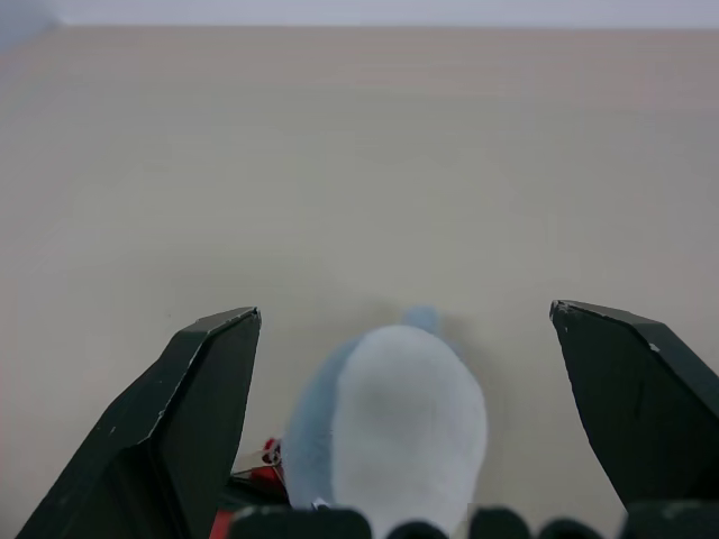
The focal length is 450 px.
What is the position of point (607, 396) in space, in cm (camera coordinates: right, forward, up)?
(4.7, 8.2, -2.4)

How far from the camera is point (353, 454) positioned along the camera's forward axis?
126 mm

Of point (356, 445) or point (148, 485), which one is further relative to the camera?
point (356, 445)

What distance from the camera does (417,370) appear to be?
6.25 inches

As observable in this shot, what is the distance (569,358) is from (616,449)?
0.02 metres

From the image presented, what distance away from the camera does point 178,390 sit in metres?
0.07

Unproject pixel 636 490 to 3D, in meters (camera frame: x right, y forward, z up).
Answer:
(0.048, 0.074, -0.038)

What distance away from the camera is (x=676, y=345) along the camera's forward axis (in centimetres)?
7.2

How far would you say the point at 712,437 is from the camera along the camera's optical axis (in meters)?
0.06

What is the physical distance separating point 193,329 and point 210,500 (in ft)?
0.09

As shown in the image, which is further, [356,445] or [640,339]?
[356,445]

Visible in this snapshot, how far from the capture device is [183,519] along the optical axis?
0.06m

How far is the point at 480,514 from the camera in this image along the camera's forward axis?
49 millimetres

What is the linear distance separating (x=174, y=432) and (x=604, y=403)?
0.08 meters

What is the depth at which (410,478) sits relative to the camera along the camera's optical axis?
0.442ft

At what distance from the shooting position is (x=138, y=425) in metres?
0.06

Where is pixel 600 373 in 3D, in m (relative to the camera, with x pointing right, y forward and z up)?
(0.047, 0.084, -0.020)

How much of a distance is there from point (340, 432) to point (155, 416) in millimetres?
76
